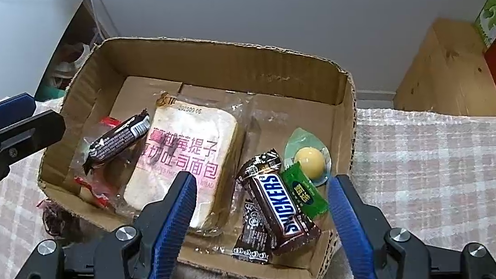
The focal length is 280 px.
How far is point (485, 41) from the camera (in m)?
0.575
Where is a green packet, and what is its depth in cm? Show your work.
Position in the image: (306, 191)
Edges: (286, 167), (320, 215)
Size in pixels = √((320 − 286)² + (215 − 167)²) = 59 px
True size ≈ 4.8 cm
Distance = focal length × true size ÷ size in pixels = 280 × 4.8 ÷ 59 = 22.8 cm
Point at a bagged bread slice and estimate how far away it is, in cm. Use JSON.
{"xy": [185, 161], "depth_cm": 21.9}
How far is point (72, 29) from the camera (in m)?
0.701
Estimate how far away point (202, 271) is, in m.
0.211
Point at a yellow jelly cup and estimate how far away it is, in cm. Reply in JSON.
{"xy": [314, 157], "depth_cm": 22.4}
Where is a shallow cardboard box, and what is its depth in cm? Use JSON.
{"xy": [213, 55], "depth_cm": 25.4}
